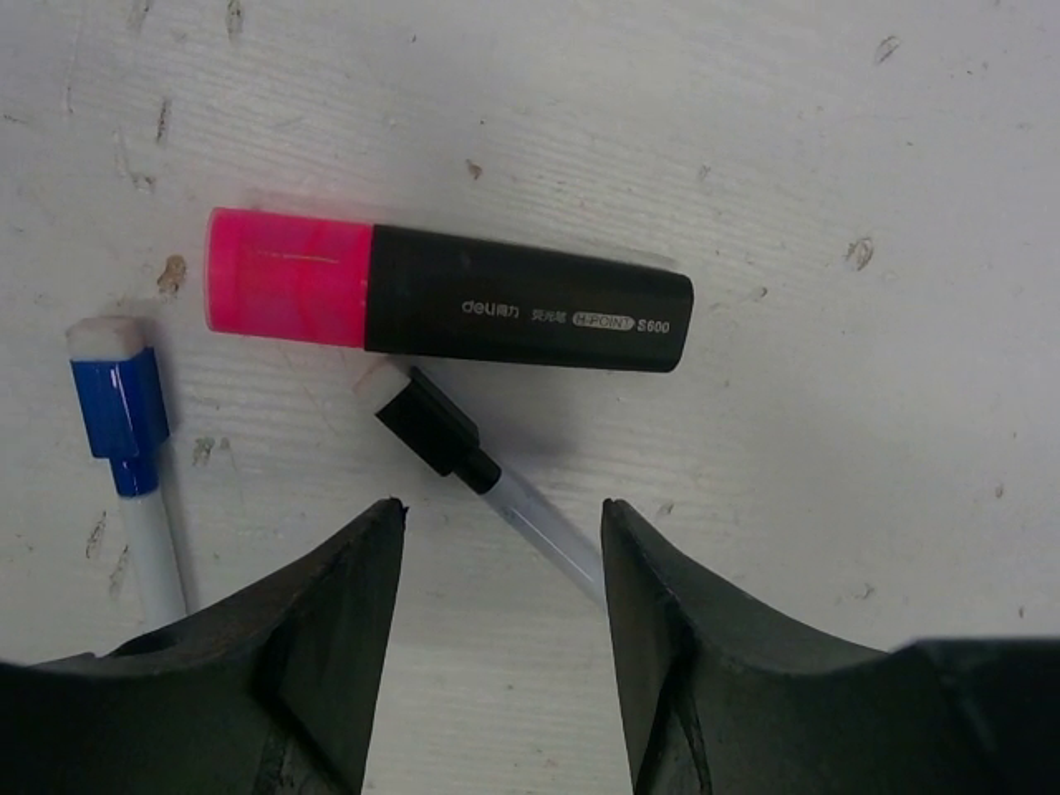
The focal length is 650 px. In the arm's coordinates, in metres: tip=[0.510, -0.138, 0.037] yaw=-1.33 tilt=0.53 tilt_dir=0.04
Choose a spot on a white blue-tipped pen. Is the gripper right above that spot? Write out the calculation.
White blue-tipped pen: at (111, 360)
Going straight down, the gripper lands at: (500, 483)
Error right in the image ~ -0.083 m
Error up in the image ~ 0.035 m
Image right, in the arm's axes = (cos(yaw), sin(yaw)) = (cos(-1.33), sin(-1.33)) = (0.238, -0.971)
Image up, in the arm's axes = (-sin(yaw), cos(yaw)) = (0.971, 0.238)
Move = error right * image right + error up * image up = -0.083 * (0.238, -0.971) + 0.035 * (0.971, 0.238) = (0.014, 0.089) m
New position = tip + move = (0.510, -0.138) + (0.014, 0.089) = (0.524, -0.049) m
Distance to move = sqrt(0.014**2 + 0.089**2) = 0.090 m
Lined up (within 0.02 m)? 0.090 >= 0.02, so no
